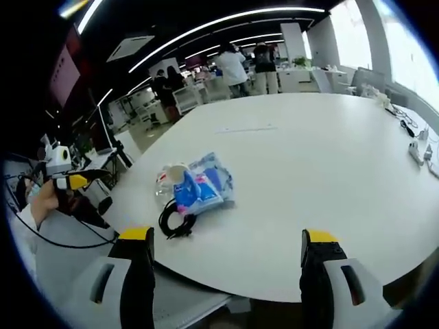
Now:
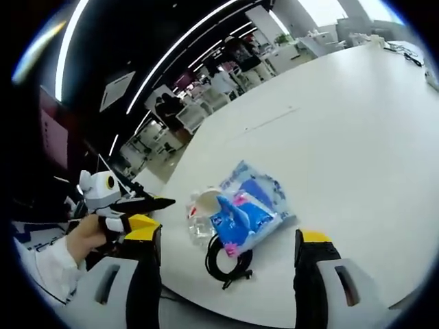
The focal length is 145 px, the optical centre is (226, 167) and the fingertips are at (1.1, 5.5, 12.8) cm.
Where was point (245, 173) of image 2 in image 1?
[211, 162]
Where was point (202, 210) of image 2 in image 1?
[169, 177]
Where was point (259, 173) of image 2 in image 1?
[221, 165]
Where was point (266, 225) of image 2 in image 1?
[211, 200]
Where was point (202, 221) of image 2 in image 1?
[167, 186]
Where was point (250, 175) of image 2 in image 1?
[213, 165]
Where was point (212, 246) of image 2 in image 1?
[168, 207]
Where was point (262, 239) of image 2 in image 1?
[205, 209]
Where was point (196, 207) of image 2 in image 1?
[166, 174]
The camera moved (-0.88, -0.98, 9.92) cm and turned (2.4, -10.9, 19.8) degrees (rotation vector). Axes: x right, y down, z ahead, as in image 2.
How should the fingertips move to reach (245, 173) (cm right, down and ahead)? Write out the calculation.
In image 1: (211, 162)
Lens distortion: small
Without the rotation = (211, 162) rotated by (-2.4, 10.9, -19.8) degrees = (238, 169)
Parallax in x = 238 - 245 = -7 px, too small to triangulate
Estimated depth ≈ 37.3 cm
Right of the camera = (x - centre x) * depth / focal length = (245 - 226) * 37.3 / 145 = 4.9 cm
Down from the camera = (y - centre y) * depth / focal length = (173 - 167) * 37.3 / 145 = 1.5 cm
Offset = (right, down, depth) - fingertips = (4.9, 1.5, 37.3) - (1.1, 5.5, 12.8) = (3.8, -4.0, 24.5) cm
Between the fingers? no
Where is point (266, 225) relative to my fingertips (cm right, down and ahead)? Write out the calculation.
In image 1: (211, 200)
Lens distortion: too large to triangulate
Estimated depth ≈ 20.6 cm
Right of the camera ≈ 6.2 cm
Down from the camera ≈ 9.1 cm
Offset = (right, down, depth) - fingertips = (6.2, 9.1, 20.6) - (1.1, 5.5, 12.8) = (5.1, 3.6, 7.8) cm
Between the fingers? no
